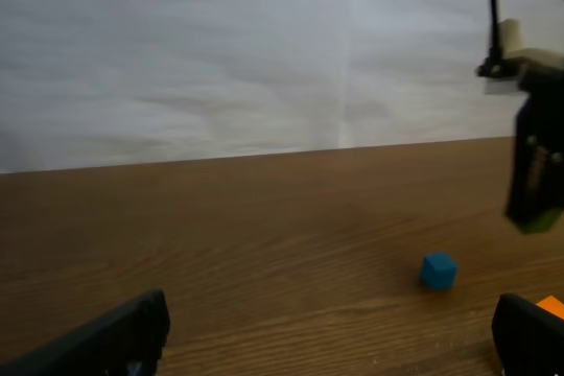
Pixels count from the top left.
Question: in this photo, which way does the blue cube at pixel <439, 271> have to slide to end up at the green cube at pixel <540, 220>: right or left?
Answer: right

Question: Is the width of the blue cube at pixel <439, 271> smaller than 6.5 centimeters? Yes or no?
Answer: yes

